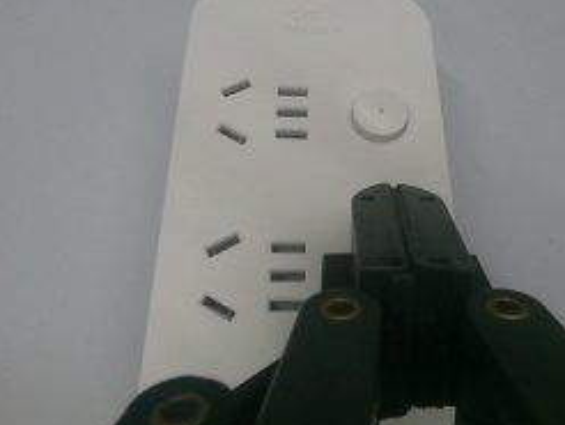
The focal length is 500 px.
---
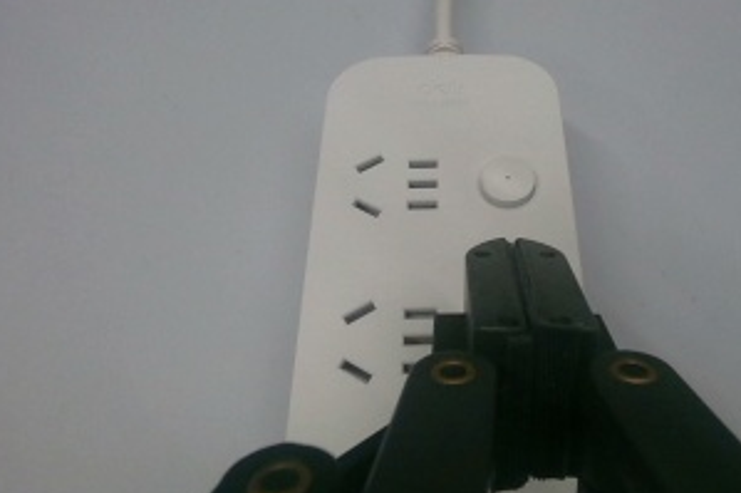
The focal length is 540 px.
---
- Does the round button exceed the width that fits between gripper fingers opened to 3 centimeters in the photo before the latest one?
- no
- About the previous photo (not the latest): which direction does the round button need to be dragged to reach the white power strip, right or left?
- left
